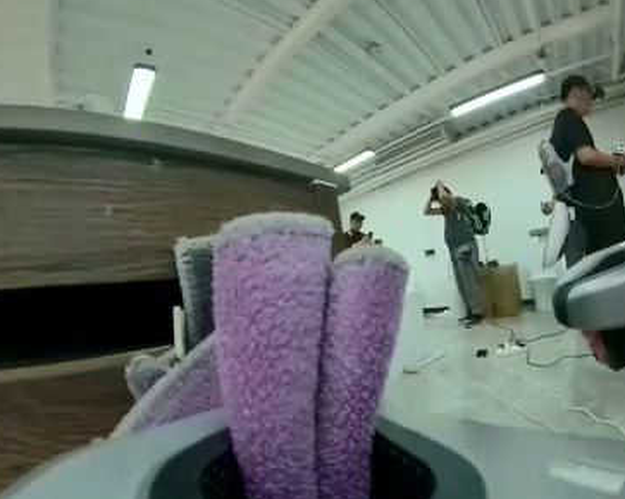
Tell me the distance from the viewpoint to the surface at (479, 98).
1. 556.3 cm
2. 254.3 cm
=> 2. 254.3 cm
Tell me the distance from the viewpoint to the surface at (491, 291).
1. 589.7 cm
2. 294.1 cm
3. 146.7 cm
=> 2. 294.1 cm
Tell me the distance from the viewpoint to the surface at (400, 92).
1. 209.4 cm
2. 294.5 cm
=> 2. 294.5 cm
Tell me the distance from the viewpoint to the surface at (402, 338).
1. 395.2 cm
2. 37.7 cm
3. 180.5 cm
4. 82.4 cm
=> 3. 180.5 cm
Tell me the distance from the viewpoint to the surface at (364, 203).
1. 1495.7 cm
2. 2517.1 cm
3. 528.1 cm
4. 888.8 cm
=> 3. 528.1 cm
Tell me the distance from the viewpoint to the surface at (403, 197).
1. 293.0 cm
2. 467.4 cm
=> 2. 467.4 cm
